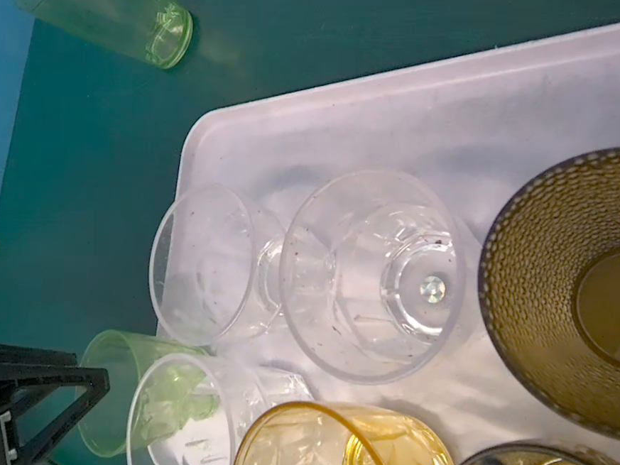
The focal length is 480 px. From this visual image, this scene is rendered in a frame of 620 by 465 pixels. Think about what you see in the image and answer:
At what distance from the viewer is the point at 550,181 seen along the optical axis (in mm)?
164

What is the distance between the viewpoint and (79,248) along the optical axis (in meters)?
0.488

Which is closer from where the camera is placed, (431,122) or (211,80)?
(431,122)

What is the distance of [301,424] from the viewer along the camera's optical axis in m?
0.223

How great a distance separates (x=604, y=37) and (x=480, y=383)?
167 mm

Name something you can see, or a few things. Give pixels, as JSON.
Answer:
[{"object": "tall green glass", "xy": [165, 30]}]

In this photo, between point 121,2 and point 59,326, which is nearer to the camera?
point 121,2

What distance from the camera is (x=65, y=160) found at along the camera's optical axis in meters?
0.538

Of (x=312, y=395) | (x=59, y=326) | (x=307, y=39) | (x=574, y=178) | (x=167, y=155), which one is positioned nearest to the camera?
(x=574, y=178)

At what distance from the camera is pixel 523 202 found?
0.168 metres

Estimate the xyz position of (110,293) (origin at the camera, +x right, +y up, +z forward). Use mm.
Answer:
(-196, -55, 444)

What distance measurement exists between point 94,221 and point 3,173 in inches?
11.33

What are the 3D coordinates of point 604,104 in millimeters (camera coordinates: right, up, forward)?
(138, 57, 250)

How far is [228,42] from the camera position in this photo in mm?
410

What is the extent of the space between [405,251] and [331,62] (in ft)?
0.469

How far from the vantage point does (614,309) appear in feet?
0.749

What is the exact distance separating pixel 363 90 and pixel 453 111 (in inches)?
2.40

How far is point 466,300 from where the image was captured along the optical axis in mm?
266
